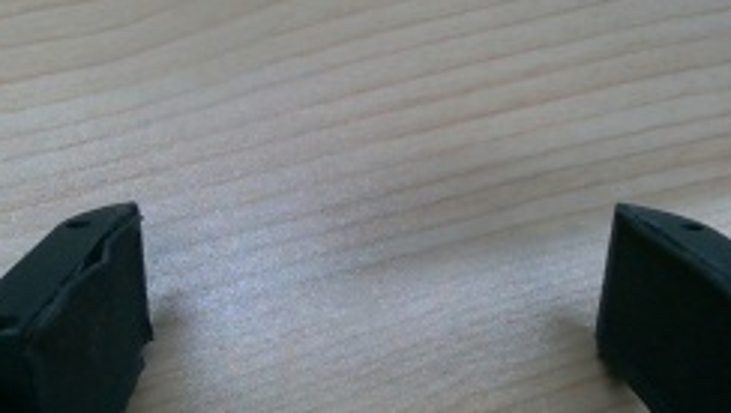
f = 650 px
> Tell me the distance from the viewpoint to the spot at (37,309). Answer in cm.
6.2 centimeters from the camera.
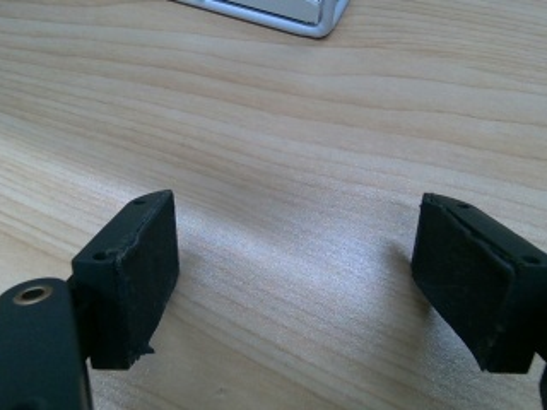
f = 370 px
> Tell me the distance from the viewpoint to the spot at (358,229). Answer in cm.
11.1 centimeters from the camera.
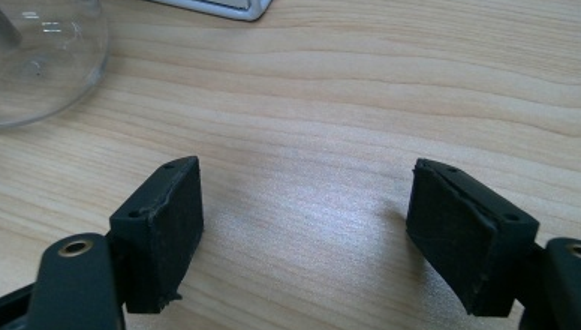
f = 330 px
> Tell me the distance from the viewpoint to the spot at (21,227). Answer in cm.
10.1 centimeters from the camera.
